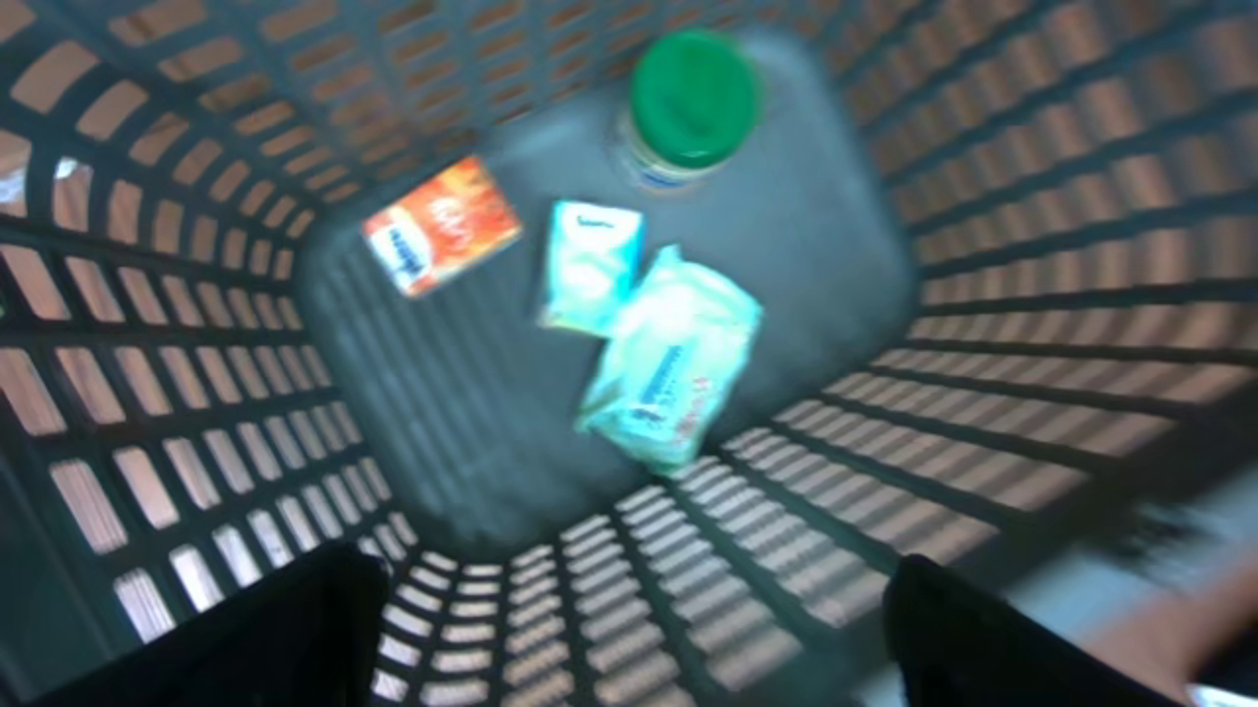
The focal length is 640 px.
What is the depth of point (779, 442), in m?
0.35
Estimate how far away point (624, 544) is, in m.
0.32
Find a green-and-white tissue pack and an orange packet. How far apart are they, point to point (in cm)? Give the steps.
Green-and-white tissue pack: pixel (688, 323), depth ≈ 38.0 cm
Orange packet: pixel (453, 222), depth ≈ 35.9 cm
Gap in the image plane ≈ 14.5 cm
Depth gap = 38.0 - 35.9 = 2.1 cm
Total distance = √(gap in the image plane² + depth gap²) = √(14.5² + 2.1²) = 14.7 cm
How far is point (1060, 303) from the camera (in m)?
0.31
